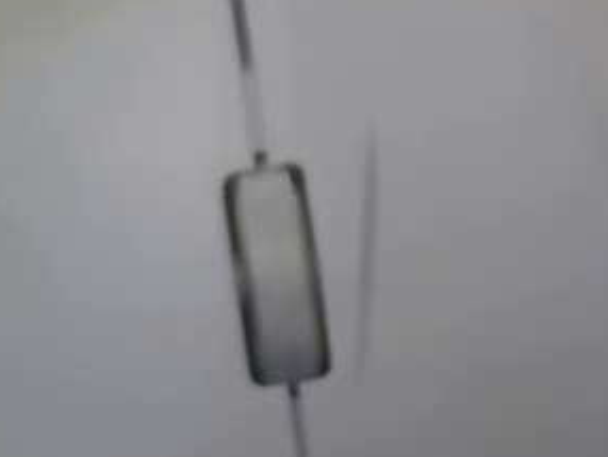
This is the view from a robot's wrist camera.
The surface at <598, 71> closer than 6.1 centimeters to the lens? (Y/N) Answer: N
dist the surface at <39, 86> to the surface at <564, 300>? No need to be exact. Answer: 5 centimeters
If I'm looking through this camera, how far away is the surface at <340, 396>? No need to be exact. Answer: 11 centimeters
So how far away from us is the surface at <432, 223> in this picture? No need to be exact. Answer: 11 centimeters
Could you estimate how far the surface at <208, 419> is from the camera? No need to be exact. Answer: 11 centimeters
